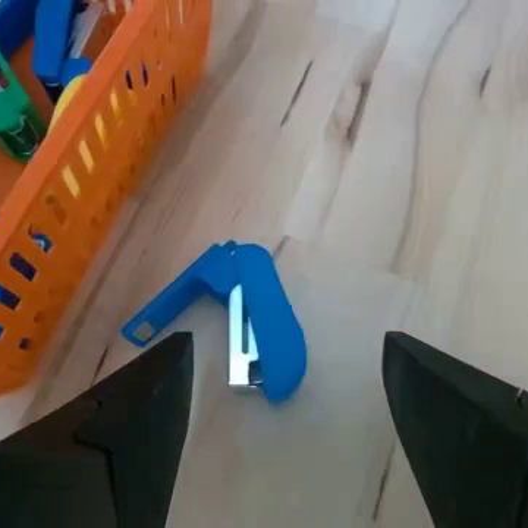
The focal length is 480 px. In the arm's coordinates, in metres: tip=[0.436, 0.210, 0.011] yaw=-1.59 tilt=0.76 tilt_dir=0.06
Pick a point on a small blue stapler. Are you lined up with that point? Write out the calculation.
Small blue stapler: at (248, 317)
Going straight down, the gripper lands at: (291, 354)
Offset right in the picture ~ -0.010 m
Offset up in the picture ~ 0.009 m
Picture right, in the arm's axes = (cos(yaw), sin(yaw)) = (cos(-1.59), sin(-1.59)) = (-0.019, -1.000)
Picture up, in the arm's axes = (-sin(yaw), cos(yaw)) = (1.000, -0.019)
Move = offset right * picture right + offset up * picture up = -0.010 * (-0.019, -1.000) + 0.009 * (1.000, -0.019) = (0.009, 0.010) m
New position = tip + move = (0.436, 0.210) + (0.009, 0.010) = (0.445, 0.220) m
Distance to move = sqrt(0.009**2 + 0.010**2) = 0.013 m
Lined up (within 0.02 m)? 0.013 < 0.02, so yes
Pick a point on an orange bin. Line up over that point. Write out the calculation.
Orange bin: at (106, 162)
Going straight down, the gripper lands at: (291, 354)
Offset right in the picture ~ -0.044 m
Offset up in the picture ~ 0.044 m
Picture right, in the arm's axes = (cos(yaw), sin(yaw)) = (cos(-1.59), sin(-1.59)) = (-0.019, -1.000)
Picture up, in the arm's axes = (-sin(yaw), cos(yaw)) = (1.000, -0.019)
Move = offset right * picture right + offset up * picture up = -0.044 * (-0.019, -1.000) + 0.044 * (1.000, -0.019) = (0.045, 0.043) m
New position = tip + move = (0.436, 0.210) + (0.045, 0.043) = (0.481, 0.253) m
Distance to move = sqrt(0.045**2 + 0.043**2) = 0.062 m
Lined up before moving (within 0.02 m)? 0.062 >= 0.02, so no
